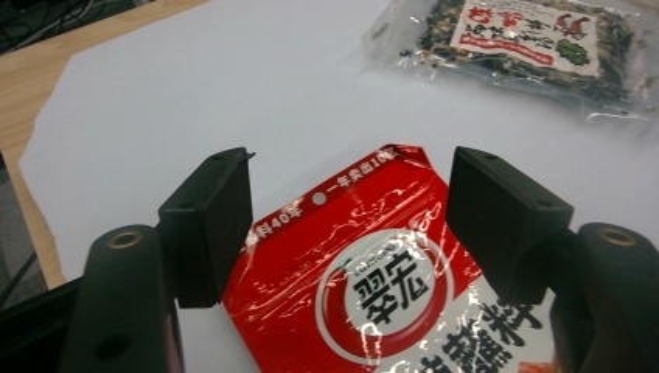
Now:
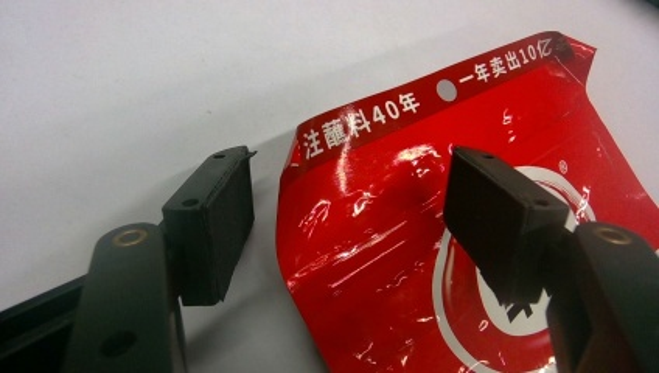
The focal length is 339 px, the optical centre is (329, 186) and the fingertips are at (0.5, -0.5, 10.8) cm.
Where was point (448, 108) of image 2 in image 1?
[320, 208]
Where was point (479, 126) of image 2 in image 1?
[342, 216]
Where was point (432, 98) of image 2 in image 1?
[310, 205]
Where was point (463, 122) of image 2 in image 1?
[332, 214]
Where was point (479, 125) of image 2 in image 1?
[342, 215]
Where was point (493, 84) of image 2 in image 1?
[352, 187]
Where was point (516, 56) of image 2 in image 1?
[369, 164]
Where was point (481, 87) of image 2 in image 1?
[343, 191]
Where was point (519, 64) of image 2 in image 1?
[372, 168]
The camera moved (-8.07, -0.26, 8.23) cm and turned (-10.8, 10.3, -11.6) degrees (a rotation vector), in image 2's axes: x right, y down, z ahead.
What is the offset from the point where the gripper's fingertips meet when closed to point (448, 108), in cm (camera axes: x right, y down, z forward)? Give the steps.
In image 1: (320, 208)
Lens distortion: small
Corrected for the turn = (320, 208) rotated by (10.8, -10.3, 11.6) degrees = (260, 135)
Disparity in x = 260 − 448 = -188 px
Pixels from centre = 260 − 329 = -69 px
Depth = (focal length × move right − pixels from centre × move ahead) ÷ disparity = (339 × (-8.07) − (-69) × 8.23) ÷ (-188) = (-2735.73 − (-567.87)) ÷ (-188) = -2167.86 ÷ (-188) = 11.5 cm
Right of the camera = (x − centre x) × depth ÷ focal length = (448 − 329) × 11.5 ÷ 339 = 4.0 cm
Down from the camera = (y − centre y) × depth ÷ focal length = (108 − 186) × 11.5 ÷ 339 = -2.6 cm
Offset = (right, down, depth) − fingertips = (4.0, -2.6, 11.5) − (0.5, -0.5, 10.8) = (3.5, -2.1, 0.7) cm
Between the fingers? no
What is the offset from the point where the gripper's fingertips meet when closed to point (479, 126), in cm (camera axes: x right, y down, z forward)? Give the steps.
In image 1: (342, 216)
Lens distortion: small
Corrected for the turn = (342, 216) rotated by (10.8, -10.3, 11.6) degrees = (281, 148)
Disparity in x = 281 − 479 = -198 px
Pixels from centre = 281 − 329 = -48 px
Depth = (focal length × move right − pixels from centre × move ahead) ÷ disparity = (339 × (-8.07) − (-48) × 8.23) ÷ (-198) = (-2735.73 − (-395.04)) ÷ (-198) = -2340.69 ÷ (-198) = 11.8 cm
Right of the camera = (x − centre x) × depth ÷ focal length = (479 − 329) × 11.8 ÷ 339 = 5.2 cm
Down from the camera = (y − centre y) × depth ÷ focal length = (126 − 186) × 11.8 ÷ 339 = -2.1 cm
Offset = (right, down, depth) − fingertips = (5.2, -2.1, 11.8) − (0.5, -0.5, 10.8) = (4.7, -1.6, 1.0) cm
Between the fingers? maybe
